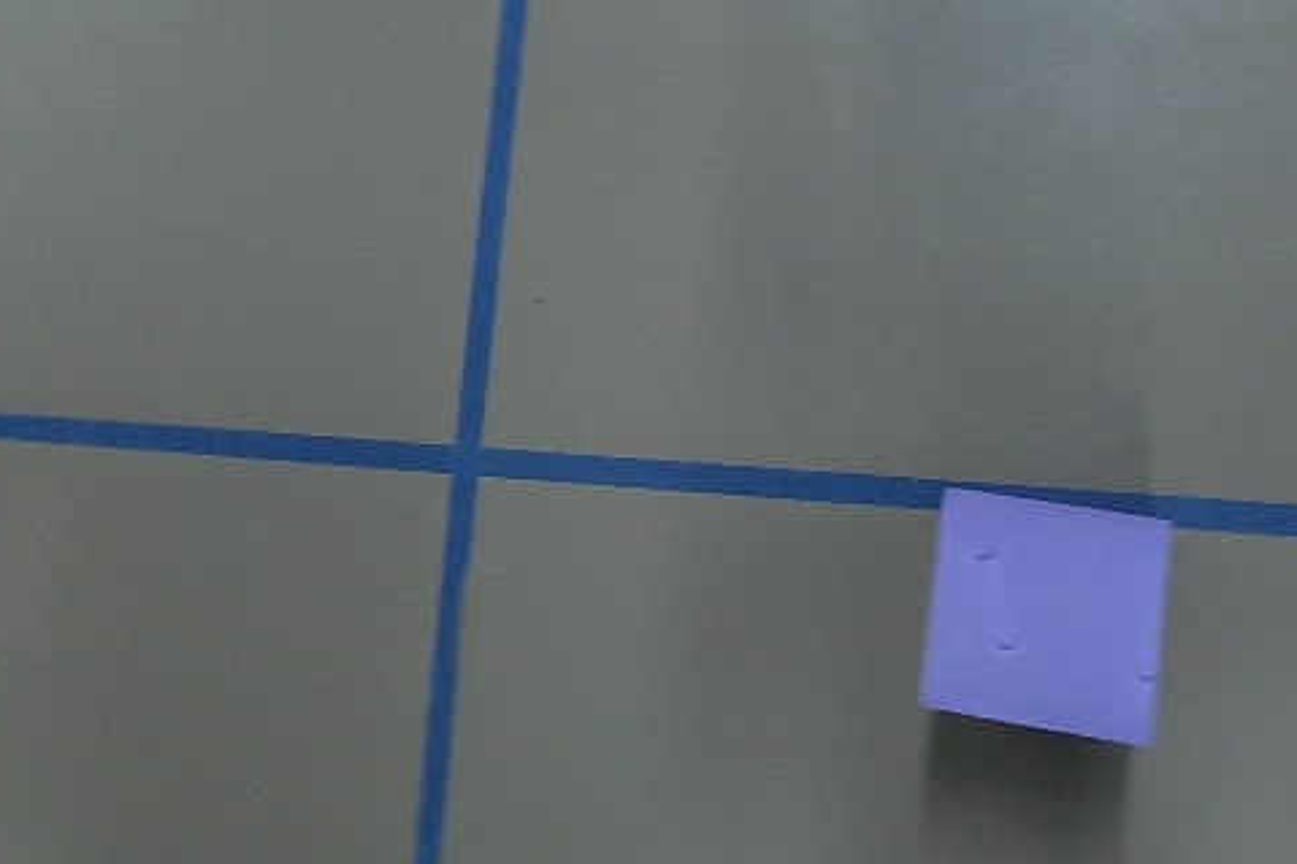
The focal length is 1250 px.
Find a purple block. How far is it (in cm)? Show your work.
Location: (1051, 594)
Endpoints: (933, 600), (1164, 634)
Span in the image = √((1164 - 933)² + (634 - 600)²) = 233 px
Actual span ≈ 6.2 cm
Depth = focal length × actual span / span in the image = 1250 × 6.2 / 233 = 33.3 cm
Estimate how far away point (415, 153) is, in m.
0.450
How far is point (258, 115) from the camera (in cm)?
46.2
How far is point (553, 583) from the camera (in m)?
0.424
